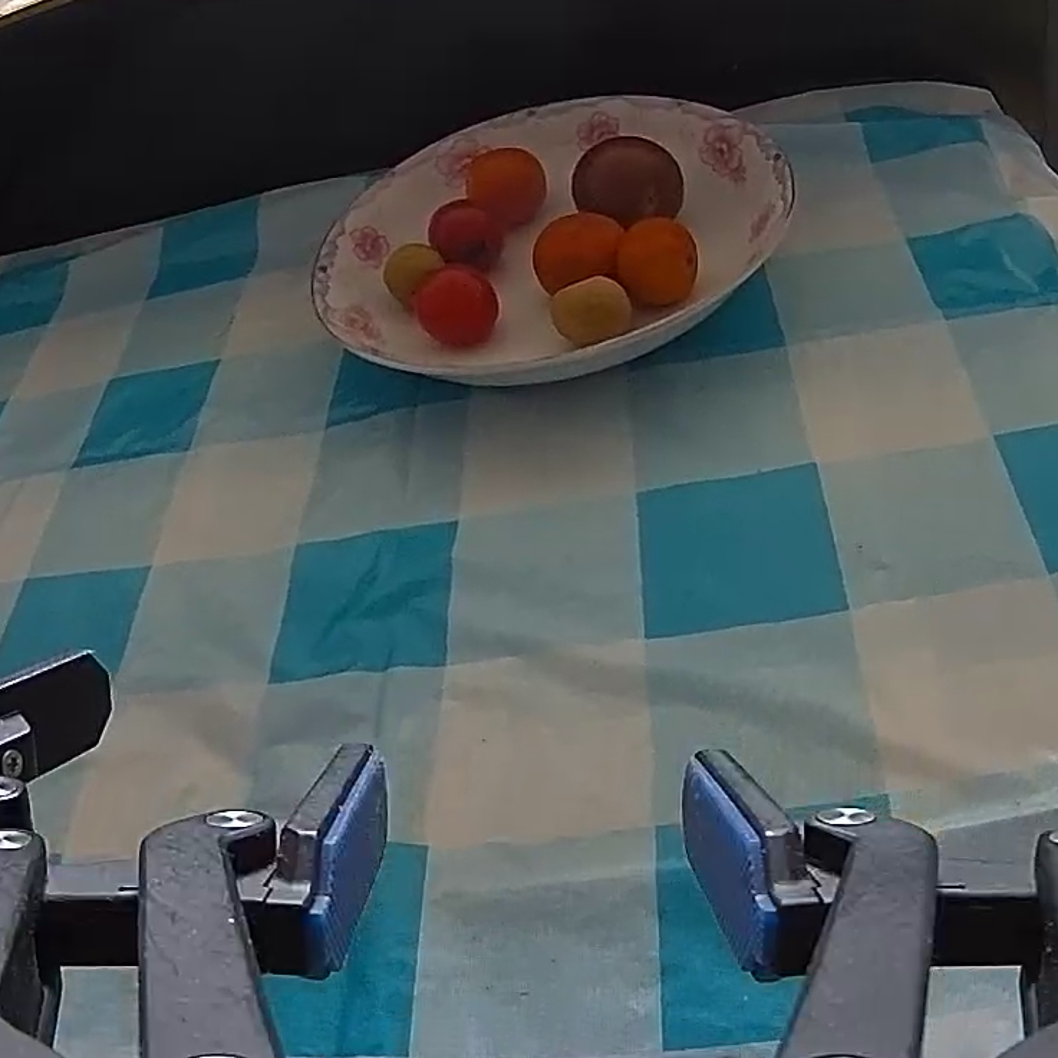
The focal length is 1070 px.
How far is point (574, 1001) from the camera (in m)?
0.210
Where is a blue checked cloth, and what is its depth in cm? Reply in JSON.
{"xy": [910, 534], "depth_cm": 27.4}
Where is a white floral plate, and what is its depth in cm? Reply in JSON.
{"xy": [735, 172], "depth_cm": 38.0}
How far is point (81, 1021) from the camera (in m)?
0.222
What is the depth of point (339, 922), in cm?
9.5
